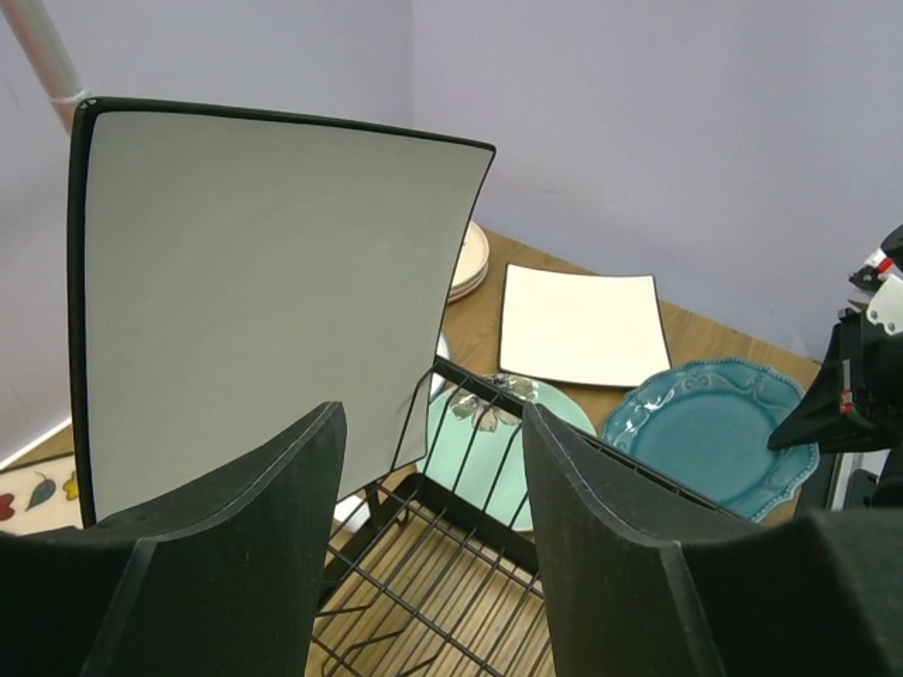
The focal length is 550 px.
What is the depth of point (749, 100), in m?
0.648
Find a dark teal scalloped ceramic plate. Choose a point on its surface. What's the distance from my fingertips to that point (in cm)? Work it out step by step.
Where the fingertips would meet: at (431, 415), depth ≈ 14.9 cm
Dark teal scalloped ceramic plate: at (700, 422), depth ≈ 53.3 cm
Ahead = object depth - fingertip depth = 53.3 - 14.9 = 38.4 cm
Right of the fingertips ≈ 24.4 cm
Down from the fingertips ≈ 5.6 cm
Straight-line distance = √(ahead² + right² + down²) = √(38.4² + 24.4² + 5.6²) = 45.8 cm
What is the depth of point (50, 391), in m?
0.596
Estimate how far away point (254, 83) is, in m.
0.643
